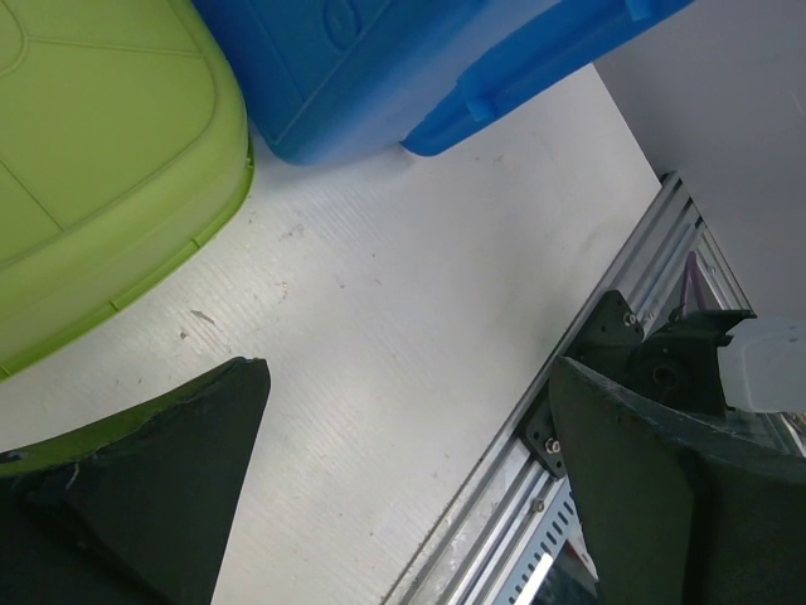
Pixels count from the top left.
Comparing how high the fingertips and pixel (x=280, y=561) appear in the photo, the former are higher.
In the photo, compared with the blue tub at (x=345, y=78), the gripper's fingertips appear lower.
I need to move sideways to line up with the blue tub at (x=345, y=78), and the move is 2.9 cm left.
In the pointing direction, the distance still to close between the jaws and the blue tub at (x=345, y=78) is 14.5 cm.
